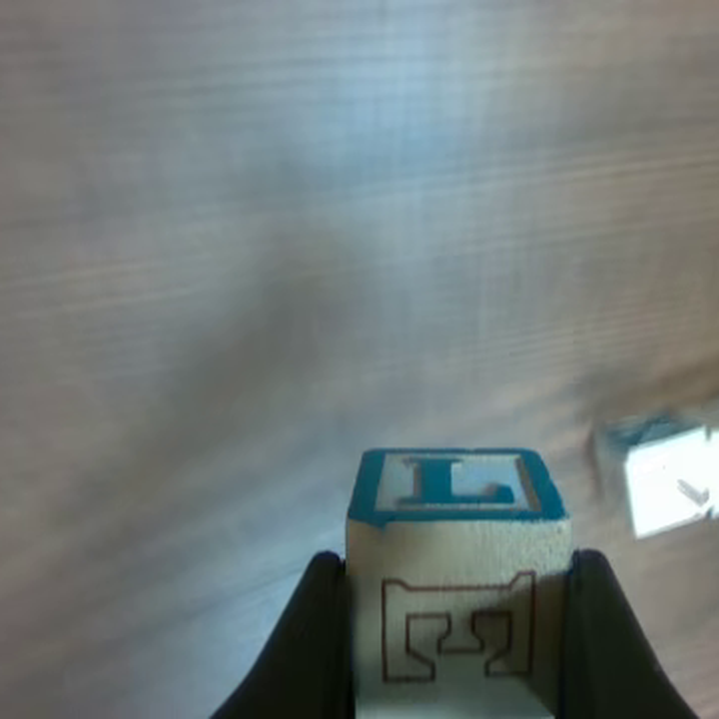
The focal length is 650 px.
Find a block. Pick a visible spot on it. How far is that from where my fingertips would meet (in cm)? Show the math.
Where the fingertips would meet: at (441, 590), depth ≈ 9.5 cm
Block: at (460, 548), depth ≈ 8.3 cm
Forward = object depth - fingertip depth = 8.3 - 9.5 = -1.2 cm
Right of the fingertips ≈ 0.3 cm
Down from the fingertips ≈ -1.0 cm
Total distance = √(forward² + right² + down²) = √((-1.2)² + 0.3² + (-1.0)²) = 1.6 cm
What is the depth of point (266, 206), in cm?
20.4
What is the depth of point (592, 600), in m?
0.077
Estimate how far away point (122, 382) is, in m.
0.205
